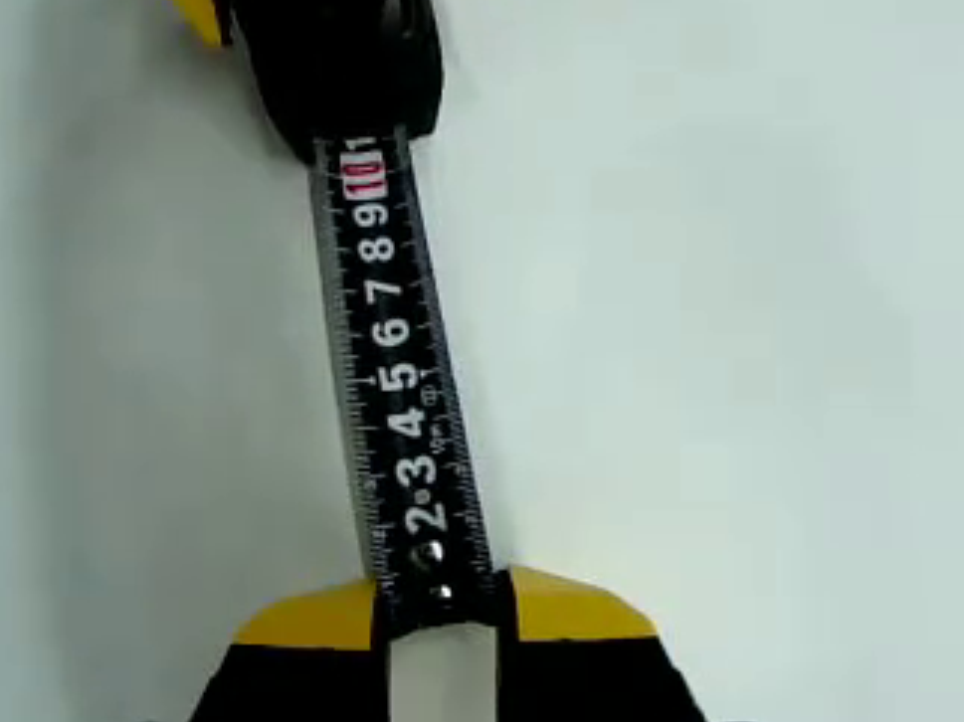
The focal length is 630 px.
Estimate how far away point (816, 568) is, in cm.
12.0
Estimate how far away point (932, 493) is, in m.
0.12
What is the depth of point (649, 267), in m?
0.15
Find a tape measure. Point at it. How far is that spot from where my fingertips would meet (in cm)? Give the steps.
Where the fingertips would meet: pixel (471, 572), depth ≈ 12.5 cm
Tape measure: pixel (413, 472), depth ≈ 12.2 cm
Ahead = object depth − fingertip depth = 12.2 − 12.5 = -0.3 cm
Right of the fingertips ≈ -1.2 cm
Down from the fingertips ≈ -2.4 cm
Distance = √(ahead² + right² + down²) = √((-0.3)² + (-1.2)² + (-2.4)²) = 2.7 cm
